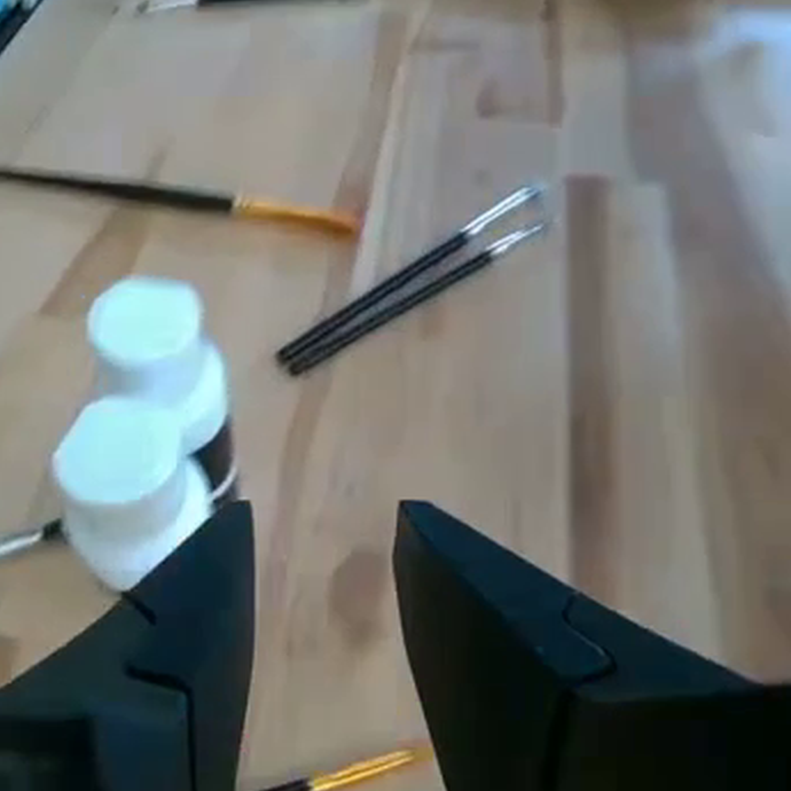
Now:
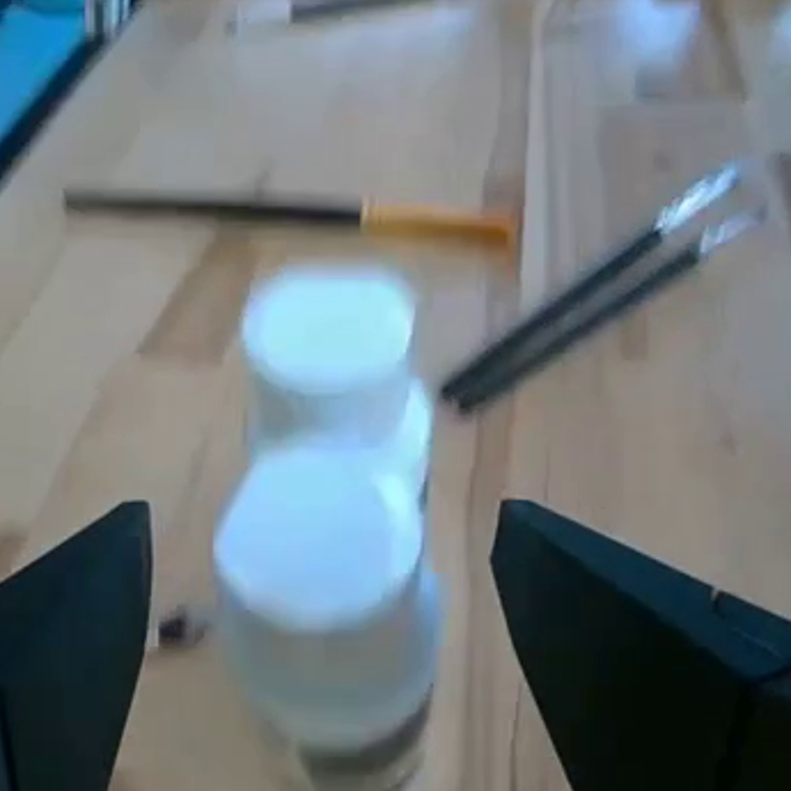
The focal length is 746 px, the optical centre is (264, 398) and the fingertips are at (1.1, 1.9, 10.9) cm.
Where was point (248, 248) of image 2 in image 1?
[139, 225]
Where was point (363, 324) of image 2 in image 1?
[165, 319]
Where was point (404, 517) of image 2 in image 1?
[173, 453]
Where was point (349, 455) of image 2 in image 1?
[147, 412]
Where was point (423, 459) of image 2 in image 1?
[218, 414]
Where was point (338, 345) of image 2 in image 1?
[146, 333]
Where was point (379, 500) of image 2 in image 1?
[154, 443]
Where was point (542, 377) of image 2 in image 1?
[357, 349]
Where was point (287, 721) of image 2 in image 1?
[107, 575]
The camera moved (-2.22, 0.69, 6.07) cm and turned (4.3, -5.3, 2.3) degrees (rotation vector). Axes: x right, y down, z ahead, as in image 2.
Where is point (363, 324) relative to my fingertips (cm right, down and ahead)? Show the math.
Match in image 1: (165, 319)
Lens distortion: small
Without the rotation = (165, 319) rotated by (-4.3, 5.3, -2.3) degrees = (233, 378)
Parallax in x = 233 - 363 = -130 px
Pixels from centre = 233 - 264 = -31 px
Depth = (focal length · move right - pixels from centre · move ahead) / parallax = (746 · (-2.22) - (-31) · 6.07) / (-130) = (-1656.12 - (-188.17)) / (-130) = -1467.95 / (-130) = 11.3 cm
Right of the camera = (x - centre x) · depth / focal length = (363 - 264) · 11.3 / 746 = 1.5 cm
Down from the camera = (y - centre y) · depth / focal length = (324 - 398) · 11.3 / 746 = -1.1 cm
From the fingertips = (right, down, depth) - fingertips = (1.5, -1.1, 11.3) - (1.1, 1.9, 10.9) = (0.4, -3.0, 0.4) cm
Between the fingers? no
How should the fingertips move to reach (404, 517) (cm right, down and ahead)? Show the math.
Match in image 1: (173, 453)
Lens distortion: small
Without the rotation = (173, 453) rotated by (-4.3, 5.3, -2.3) degrees = (245, 511)
Parallax in x = 245 - 404 = -159 px
Pixels from centre = 245 - 264 = -19 px
Depth = (focal length · move right - pixels from centre · move ahead) / parallax = (746 · (-2.22) - (-19) · 6.07) / (-159) = (-1656.12 - (-115.33)) / (-159) = -1540.79 / (-159) = 9.7 cm
Right of the camera = (x - centre x) · depth / focal length = (404 - 264) · 9.7 / 746 = 1.8 cm
Down from the camera = (y - centre y) · depth / focal length = (517 - 398) · 9.7 / 746 = 1.5 cm
From the fingertips = (right, down, depth) - fingertips = (1.8, 1.5, 9.7) - (1.1, 1.9, 10.9) = (0.7, -0.4, -1.2) cm
Between the fingers? yes
